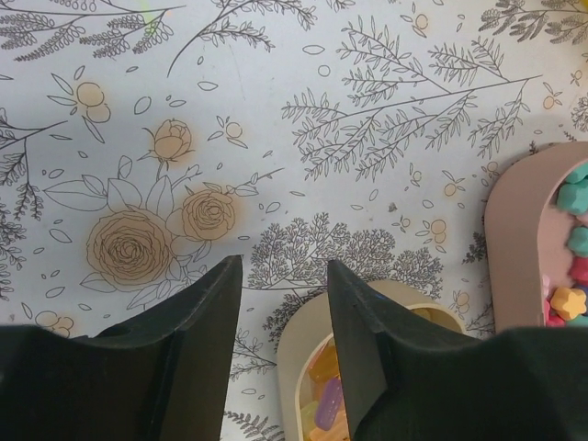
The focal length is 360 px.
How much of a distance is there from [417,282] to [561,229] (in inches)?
4.62

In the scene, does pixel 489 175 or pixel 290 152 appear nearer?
pixel 290 152

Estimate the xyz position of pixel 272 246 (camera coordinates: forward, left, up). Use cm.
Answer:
(19.5, 0.8, -1.2)

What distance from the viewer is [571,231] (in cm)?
25.5

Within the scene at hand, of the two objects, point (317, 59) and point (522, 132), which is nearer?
point (317, 59)

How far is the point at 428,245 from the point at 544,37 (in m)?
0.144

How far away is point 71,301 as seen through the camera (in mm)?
172

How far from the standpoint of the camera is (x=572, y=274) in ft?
0.858

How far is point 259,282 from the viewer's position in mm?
198

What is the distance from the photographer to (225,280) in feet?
0.376

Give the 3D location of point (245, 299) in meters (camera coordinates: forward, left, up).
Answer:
(0.198, 0.023, -0.041)

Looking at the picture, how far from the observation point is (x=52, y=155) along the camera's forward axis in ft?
0.511

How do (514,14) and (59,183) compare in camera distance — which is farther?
(514,14)

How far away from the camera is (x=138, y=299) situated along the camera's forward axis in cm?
18.1

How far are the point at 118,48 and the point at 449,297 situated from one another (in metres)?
0.238

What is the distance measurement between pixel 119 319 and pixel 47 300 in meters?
0.034

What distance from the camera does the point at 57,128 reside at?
0.154 metres
